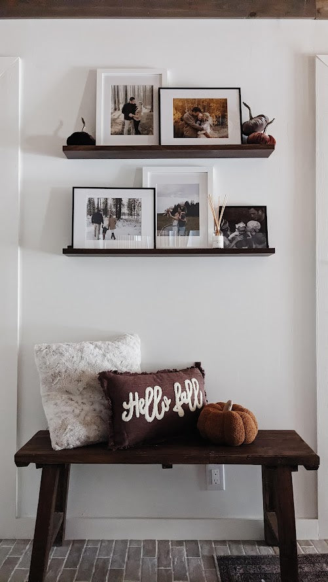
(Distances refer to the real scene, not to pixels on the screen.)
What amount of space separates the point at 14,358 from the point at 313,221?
153cm

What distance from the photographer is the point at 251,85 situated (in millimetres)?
2350

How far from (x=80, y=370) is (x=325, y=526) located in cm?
133

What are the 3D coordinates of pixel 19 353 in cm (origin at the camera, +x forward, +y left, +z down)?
(231, 67, 29)

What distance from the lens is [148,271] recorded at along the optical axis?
2330mm

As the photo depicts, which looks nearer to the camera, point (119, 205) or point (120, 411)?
point (120, 411)

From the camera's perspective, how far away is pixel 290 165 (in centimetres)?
234

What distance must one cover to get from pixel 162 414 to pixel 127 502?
596 mm

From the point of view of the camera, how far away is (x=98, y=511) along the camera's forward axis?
2.28 m

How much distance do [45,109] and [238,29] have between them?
3.25 ft

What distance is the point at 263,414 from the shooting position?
2.31 m

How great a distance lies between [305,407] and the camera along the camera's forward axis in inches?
91.1

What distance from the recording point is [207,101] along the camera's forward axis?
230 centimetres

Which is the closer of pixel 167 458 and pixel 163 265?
pixel 167 458

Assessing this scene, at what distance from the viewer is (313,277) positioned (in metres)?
2.32

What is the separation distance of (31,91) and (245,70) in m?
1.01

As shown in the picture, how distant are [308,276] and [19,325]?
137cm

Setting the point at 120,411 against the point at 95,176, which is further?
the point at 95,176

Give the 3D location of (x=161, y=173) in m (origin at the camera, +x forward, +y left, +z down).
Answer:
(2.31, 0.01, -0.55)

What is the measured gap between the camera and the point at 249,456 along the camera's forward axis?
6.12ft

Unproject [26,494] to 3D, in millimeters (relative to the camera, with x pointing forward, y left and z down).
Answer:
(2293, 634, 938)
